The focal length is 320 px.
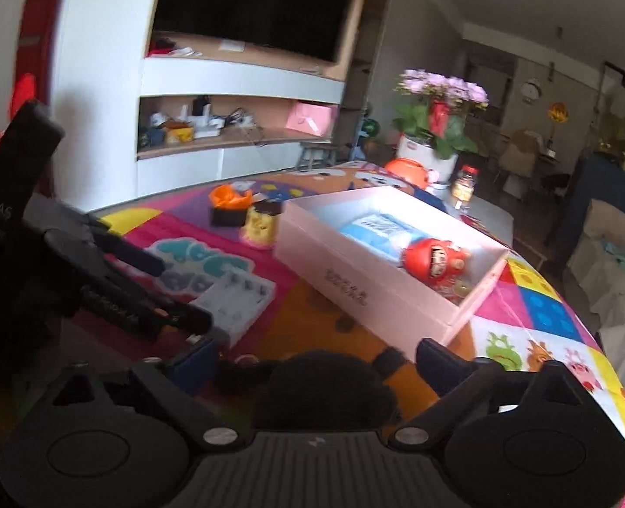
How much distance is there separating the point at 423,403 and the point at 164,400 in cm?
21.3

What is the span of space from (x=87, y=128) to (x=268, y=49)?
51.51 inches

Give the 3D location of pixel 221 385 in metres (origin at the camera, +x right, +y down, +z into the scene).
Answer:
(-0.062, 0.089, 0.202)

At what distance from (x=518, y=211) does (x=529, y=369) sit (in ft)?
11.731

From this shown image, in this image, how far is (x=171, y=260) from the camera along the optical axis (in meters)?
0.313

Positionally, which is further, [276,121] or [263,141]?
[276,121]

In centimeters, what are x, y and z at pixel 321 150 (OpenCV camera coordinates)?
(7.5, -84.3, 254.8)

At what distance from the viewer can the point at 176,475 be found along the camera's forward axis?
4.1cm

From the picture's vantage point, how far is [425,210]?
1.352 ft

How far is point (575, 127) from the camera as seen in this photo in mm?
3444

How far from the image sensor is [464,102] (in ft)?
3.644

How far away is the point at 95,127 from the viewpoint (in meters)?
1.194

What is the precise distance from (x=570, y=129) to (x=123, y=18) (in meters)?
5.494

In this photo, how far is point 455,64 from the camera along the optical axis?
448.0 cm

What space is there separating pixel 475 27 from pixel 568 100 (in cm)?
202.3

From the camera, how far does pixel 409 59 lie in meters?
3.404

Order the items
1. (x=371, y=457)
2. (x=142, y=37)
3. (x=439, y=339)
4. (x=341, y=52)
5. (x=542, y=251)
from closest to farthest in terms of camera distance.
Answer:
(x=371, y=457)
(x=439, y=339)
(x=142, y=37)
(x=542, y=251)
(x=341, y=52)

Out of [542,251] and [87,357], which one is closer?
[87,357]

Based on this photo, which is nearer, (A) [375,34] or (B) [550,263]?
(B) [550,263]

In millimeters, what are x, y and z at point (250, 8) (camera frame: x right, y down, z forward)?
(-382, -1508, 1546)

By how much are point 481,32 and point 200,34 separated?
507.6 cm

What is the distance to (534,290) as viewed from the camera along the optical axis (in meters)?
0.403

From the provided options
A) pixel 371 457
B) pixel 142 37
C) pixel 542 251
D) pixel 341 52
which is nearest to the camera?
pixel 371 457
